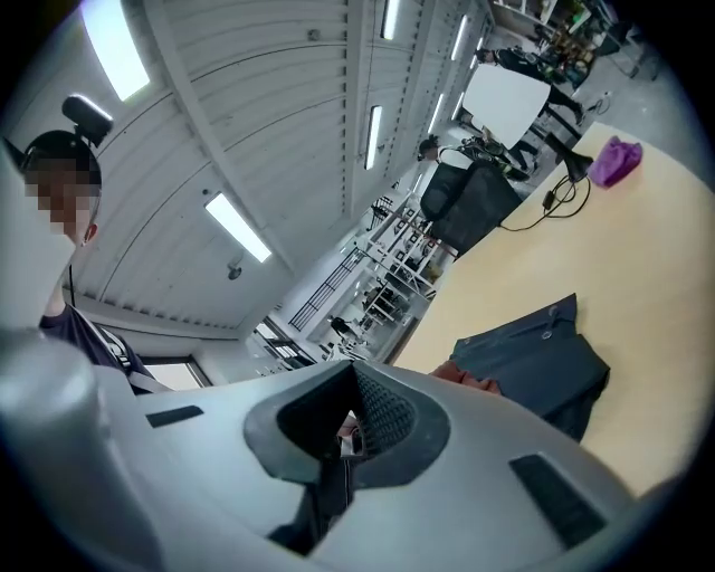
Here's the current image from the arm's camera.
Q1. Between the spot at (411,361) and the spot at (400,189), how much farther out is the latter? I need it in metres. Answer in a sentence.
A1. From the camera, the spot at (400,189) is more distant than the spot at (411,361) by 3.50 m.

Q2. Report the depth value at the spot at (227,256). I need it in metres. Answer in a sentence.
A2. The spot at (227,256) lies at roughly 2.06 m from the camera.

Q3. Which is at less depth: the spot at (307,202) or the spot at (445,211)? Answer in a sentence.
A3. Of the spot at (307,202) and the spot at (445,211), the lower depth value goes to the spot at (445,211).

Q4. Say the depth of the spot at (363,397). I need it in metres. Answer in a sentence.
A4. The z-distance from the camera to the spot at (363,397) is 0.09 m.

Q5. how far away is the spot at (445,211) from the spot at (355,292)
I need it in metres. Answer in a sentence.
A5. Going straight from the spot at (355,292) to the spot at (445,211) covers 3.21 m.

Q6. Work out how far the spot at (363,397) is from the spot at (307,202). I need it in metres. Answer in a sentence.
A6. The 3D distance between the spot at (363,397) and the spot at (307,202) comes to 3.16 m.

